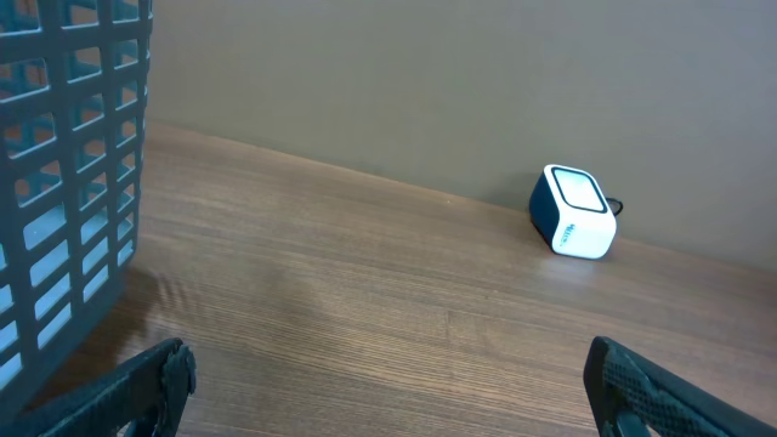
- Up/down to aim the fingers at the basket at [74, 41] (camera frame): up
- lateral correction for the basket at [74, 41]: left
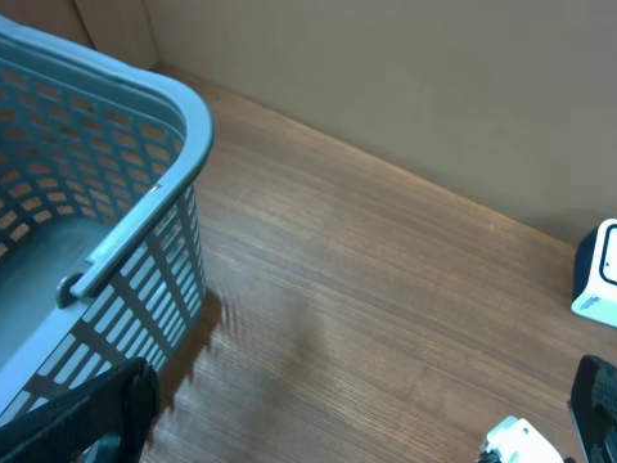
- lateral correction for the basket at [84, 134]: left
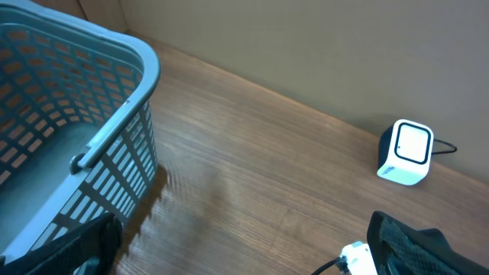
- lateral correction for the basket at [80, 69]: left
